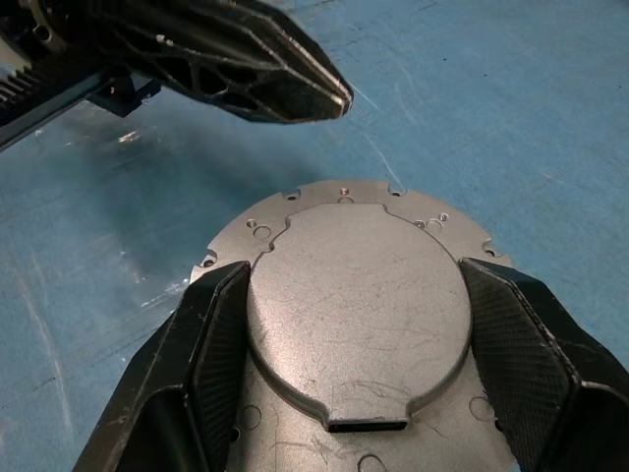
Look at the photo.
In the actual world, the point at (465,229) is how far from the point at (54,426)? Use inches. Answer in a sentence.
The estimated distance from the point at (54,426) to the point at (465,229) is 5.4 inches.
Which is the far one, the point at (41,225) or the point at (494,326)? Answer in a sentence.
Checking the point at (41,225) against the point at (494,326), the farther from the camera turns out to be the point at (41,225).
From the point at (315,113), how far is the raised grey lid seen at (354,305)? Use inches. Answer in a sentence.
Going straight from the point at (315,113) to the raised grey lid seen at (354,305) covers 1.9 inches.
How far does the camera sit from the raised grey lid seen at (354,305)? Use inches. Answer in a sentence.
The distance from the camera to the raised grey lid seen at (354,305) is 3.5 inches.
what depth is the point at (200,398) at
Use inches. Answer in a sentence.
The range from the camera to the point at (200,398) is 2.5 inches.
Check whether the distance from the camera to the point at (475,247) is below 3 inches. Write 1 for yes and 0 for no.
0
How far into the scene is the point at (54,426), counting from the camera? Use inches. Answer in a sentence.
From the viewpoint of this photo, the point at (54,426) is 4.6 inches away.
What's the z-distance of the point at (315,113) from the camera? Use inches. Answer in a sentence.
The distance from the camera to the point at (315,113) comes out to 3.9 inches.
